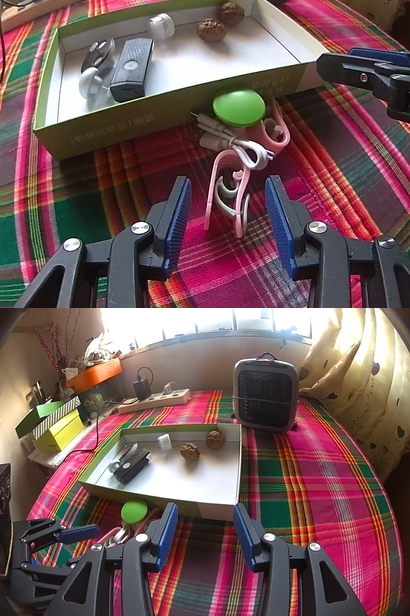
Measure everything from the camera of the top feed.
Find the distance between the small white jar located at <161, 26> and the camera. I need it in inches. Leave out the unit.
8
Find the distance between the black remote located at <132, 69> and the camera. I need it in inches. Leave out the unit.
6
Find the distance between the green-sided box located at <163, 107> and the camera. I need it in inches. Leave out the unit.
6
